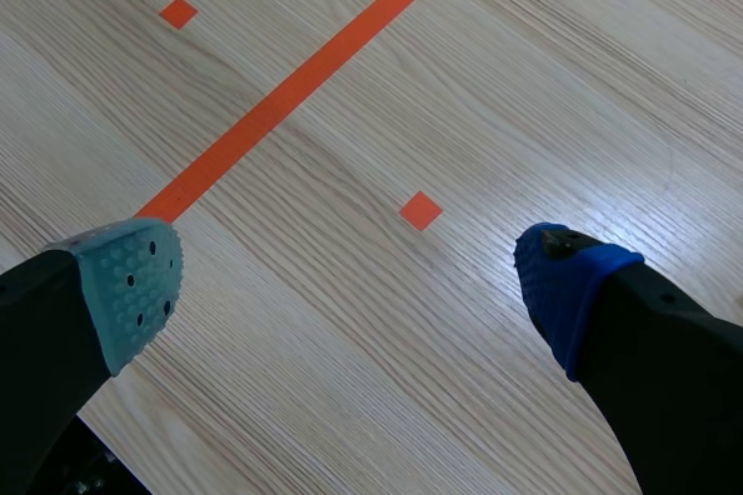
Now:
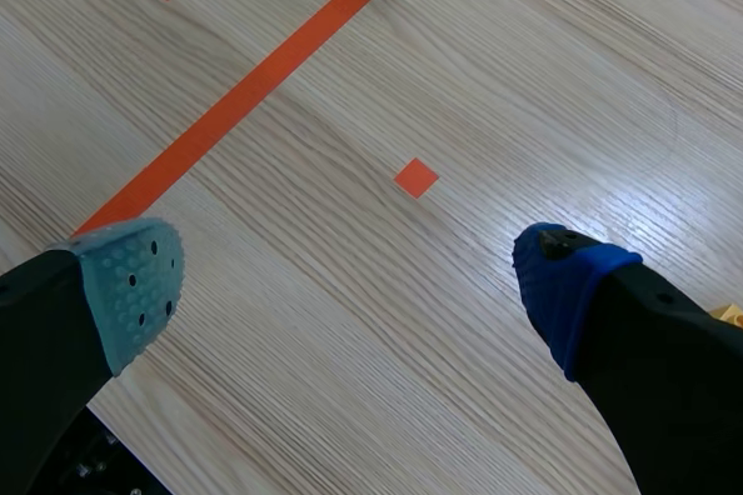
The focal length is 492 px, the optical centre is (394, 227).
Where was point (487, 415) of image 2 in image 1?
[486, 446]
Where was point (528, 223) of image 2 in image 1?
hidden
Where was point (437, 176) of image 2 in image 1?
[440, 210]
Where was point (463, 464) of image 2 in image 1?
[462, 494]
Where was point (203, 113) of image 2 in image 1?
[212, 142]
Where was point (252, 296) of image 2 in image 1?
[259, 326]
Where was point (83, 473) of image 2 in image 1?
[81, 490]
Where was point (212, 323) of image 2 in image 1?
[219, 351]
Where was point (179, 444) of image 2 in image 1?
[186, 472]
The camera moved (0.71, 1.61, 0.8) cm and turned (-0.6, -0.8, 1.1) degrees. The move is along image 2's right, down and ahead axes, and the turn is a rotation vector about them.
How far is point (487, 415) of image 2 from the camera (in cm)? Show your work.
Same point in image 1: (486, 446)
Lens distortion: small
Without the rotation = (486, 446) rotated by (0.6, 0.8, -1.1) degrees = (497, 439)
Parallax in y = 439 - 415 = 24 px
Pixels from centre = 439 - 227 = 212 px
Depth = (focal length * move down - pixels from centre * move ahead) / parallax = (492 * 1.61 - 212 * 0.8) / 24 = (792.12 - 169.6) / 24 = 622.52 / 24 = 25.9 cm
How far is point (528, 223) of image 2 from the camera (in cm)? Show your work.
Same point in image 1: hidden, so can't triangulate
Depth ~ 29.0 cm
